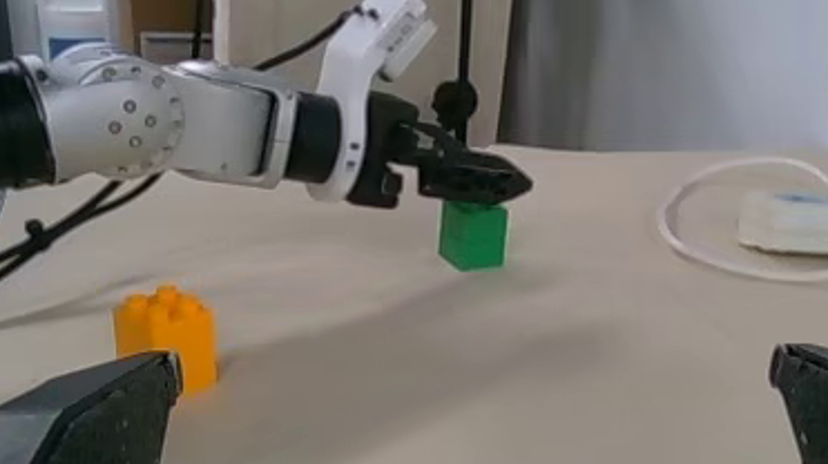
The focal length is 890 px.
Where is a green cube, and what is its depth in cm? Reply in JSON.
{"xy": [476, 230], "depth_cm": 53.4}
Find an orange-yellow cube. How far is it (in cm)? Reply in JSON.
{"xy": [172, 320], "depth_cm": 35.3}
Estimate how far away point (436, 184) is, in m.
0.488
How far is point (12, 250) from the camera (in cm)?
46.1
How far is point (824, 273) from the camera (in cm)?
56.2
